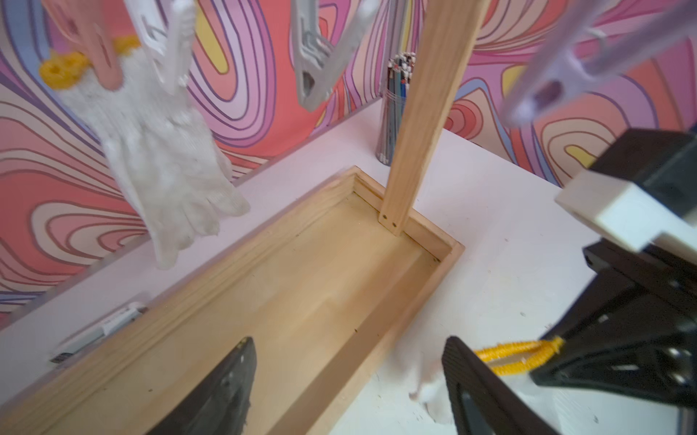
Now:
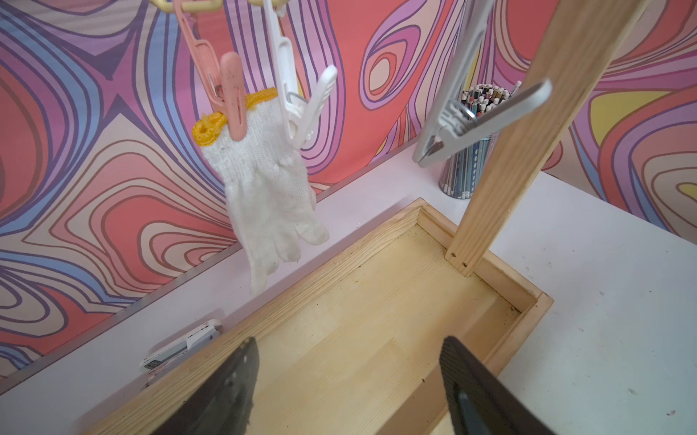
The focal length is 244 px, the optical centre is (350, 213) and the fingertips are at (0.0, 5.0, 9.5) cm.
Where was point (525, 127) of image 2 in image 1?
[425, 85]
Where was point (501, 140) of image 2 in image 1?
[409, 99]
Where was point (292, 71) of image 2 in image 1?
[150, 1]
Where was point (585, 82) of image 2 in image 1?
[464, 38]
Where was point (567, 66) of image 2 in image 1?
[450, 21]
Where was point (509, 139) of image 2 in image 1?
[414, 98]
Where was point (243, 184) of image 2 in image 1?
[127, 142]
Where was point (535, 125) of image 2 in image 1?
[433, 82]
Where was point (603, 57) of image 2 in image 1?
[474, 14]
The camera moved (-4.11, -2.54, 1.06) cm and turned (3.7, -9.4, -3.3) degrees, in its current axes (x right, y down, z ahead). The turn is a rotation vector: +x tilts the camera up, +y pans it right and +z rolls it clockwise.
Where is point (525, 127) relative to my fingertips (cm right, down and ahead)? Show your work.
In image 1: (425, 85)
Lens distortion: small
Corrected for the turn = (425, 85) rotated by (-3.7, 9.4, 3.3) degrees = (476, 102)
Shift in x = 476 − 525 = -49 px
Pixels from centre = 476 − 350 = 126 px
Depth = (focal length × move right − pixels from centre × move ahead) / shift = (244 × (-4.11) − 126 × 1.06) / (-49) = (-1002.84 − 133.56) / (-49) = -1136.4 / (-49) = 23.2 cm
Right of the camera ≈ 16.7 cm
Down from the camera ≈ -7.7 cm
From the fingertips = (right, down, depth) − fingertips = (16.7, -7.7, 23.2) − (0.0, 5.0, 9.5) = (16.7, -12.7, 13.7) cm
Is that point where the fingertips would close? no
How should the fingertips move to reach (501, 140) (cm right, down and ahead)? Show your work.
In image 1: (409, 99)
Lens distortion: small
Corrected for the turn = (409, 99) rotated by (-3.7, 9.4, 3.3) degrees = (458, 117)
Shift in x = 458 − 501 = -43 px
Pixels from centre = 458 − 350 = 108 px
Depth = (focal length × move right − pixels from centre × move ahead) / shift = (244 × (-4.11) − 108 × 1.06) / (-43) = (-1002.84 − 114.48) / (-43) = -1117.32 / (-43) = 26.0 cm
Right of the camera ≈ 16.1 cm
Down from the camera ≈ -7.4 cm
From the fingertips = (right, down, depth) − fingertips = (16.1, -7.4, 26.0) − (0.0, 5.0, 9.5) = (16.1, -12.4, 16.5) cm
Is that point where the fingertips would close? no
